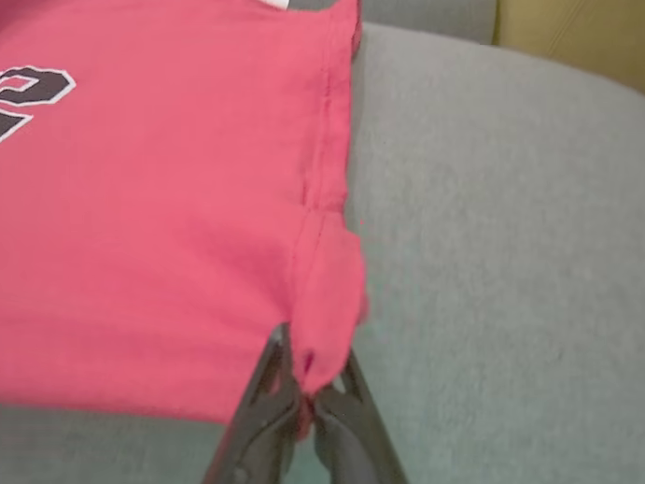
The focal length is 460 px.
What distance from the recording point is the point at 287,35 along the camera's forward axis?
297 mm

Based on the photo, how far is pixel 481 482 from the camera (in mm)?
178

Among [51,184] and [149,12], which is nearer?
[51,184]

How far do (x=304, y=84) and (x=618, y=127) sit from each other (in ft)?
0.786

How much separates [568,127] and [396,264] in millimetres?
189

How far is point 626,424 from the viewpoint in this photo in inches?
8.07

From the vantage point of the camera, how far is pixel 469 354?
0.682ft

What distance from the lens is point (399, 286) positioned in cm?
22.1

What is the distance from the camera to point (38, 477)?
152 millimetres

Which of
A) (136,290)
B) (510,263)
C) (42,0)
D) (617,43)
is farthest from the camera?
(617,43)

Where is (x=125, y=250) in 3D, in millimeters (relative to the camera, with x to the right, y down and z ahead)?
(-77, 3, 178)

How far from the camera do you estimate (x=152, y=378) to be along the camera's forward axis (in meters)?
0.151

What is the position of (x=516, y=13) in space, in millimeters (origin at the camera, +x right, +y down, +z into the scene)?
(189, -221, 482)

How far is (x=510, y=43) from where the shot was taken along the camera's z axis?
48.8 cm

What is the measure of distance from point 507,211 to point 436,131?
69 mm

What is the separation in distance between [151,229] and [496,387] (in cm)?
16.3

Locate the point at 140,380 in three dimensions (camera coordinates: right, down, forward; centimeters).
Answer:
(-6.3, 4.7, 15.1)

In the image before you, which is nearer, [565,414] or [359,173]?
[565,414]

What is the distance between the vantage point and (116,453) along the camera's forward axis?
0.161 meters

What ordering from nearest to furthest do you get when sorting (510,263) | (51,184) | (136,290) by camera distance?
(136,290), (51,184), (510,263)

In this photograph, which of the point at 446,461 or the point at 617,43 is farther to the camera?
the point at 617,43

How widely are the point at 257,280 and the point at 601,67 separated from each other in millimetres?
407

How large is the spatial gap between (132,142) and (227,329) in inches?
4.29
